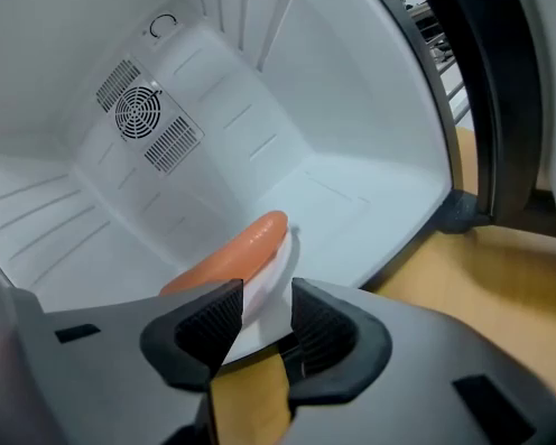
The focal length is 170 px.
relative depth pixel column 321, row 95 wrt pixel column 324, row 71 - 3.3 centimeters
camera depth of the fan grille at column 140, row 120 - 18.1 centimeters
shallower of the sausage at column 229, row 253 and pixel column 383, row 73 - pixel column 383, row 73
dist pixel column 355, row 234 to the fan grille at column 140, row 120 - 32.0 centimeters
depth of pixel column 355, row 234 - 12.8 centimeters
larger camera distance pixel column 373, row 255 or pixel column 355, row 188 - pixel column 355, row 188
spatial distance the sausage at column 229, row 253 to pixel column 369, row 133 - 16.6 centimeters
